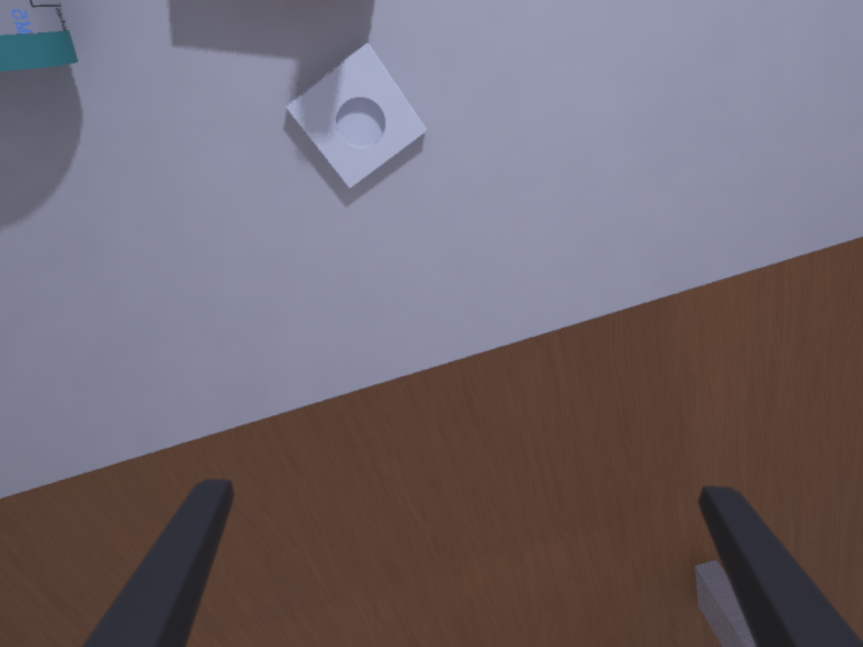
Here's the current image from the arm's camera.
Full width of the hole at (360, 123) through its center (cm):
3.0 cm
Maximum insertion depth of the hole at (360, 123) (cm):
0.8 cm
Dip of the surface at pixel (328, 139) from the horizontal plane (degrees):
0°
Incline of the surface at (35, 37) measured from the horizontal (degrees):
57°
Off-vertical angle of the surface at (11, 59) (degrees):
56°
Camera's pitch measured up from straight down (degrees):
29°
